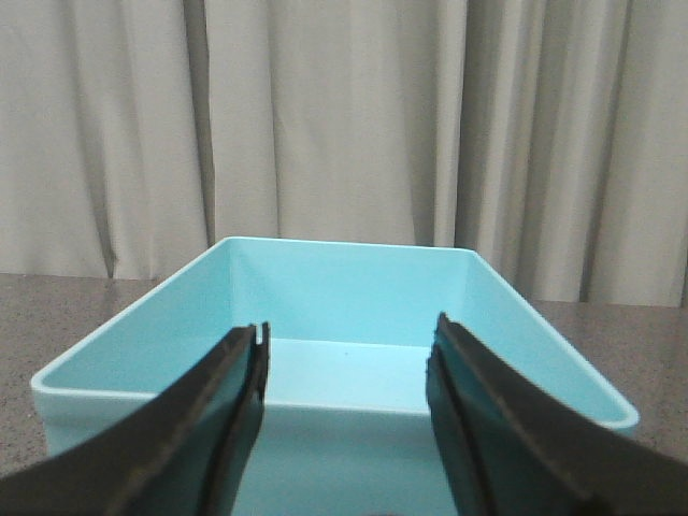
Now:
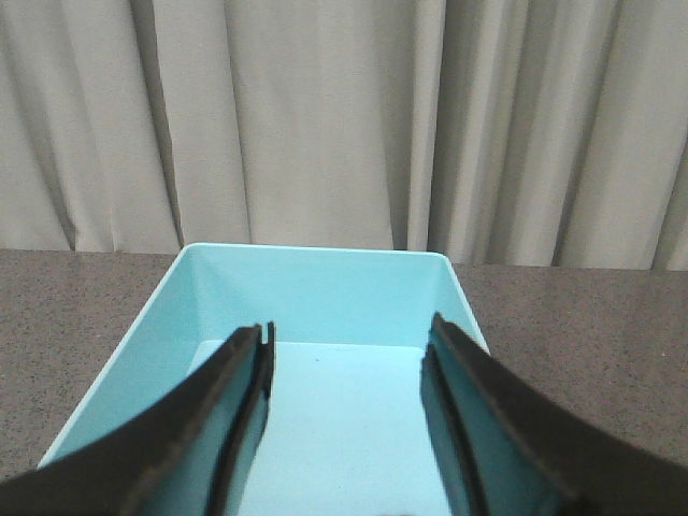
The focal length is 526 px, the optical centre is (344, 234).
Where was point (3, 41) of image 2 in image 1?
[73, 80]
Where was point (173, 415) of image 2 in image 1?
on the gripper
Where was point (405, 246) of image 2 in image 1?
hidden
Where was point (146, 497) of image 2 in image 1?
on the gripper
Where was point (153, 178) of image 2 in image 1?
[192, 205]
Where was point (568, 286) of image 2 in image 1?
[597, 314]
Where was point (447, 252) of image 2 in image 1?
hidden
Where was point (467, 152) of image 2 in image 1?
[488, 184]
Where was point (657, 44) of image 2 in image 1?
[661, 83]
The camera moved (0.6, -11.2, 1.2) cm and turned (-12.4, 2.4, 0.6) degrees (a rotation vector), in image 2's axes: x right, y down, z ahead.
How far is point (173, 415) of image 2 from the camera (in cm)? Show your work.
Match in image 1: it moves with the camera, so can't triangulate
Depth ≈ 7.9 cm
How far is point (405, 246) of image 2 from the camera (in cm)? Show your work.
Match in image 1: hidden, so can't triangulate
Depth ≈ 71.1 cm
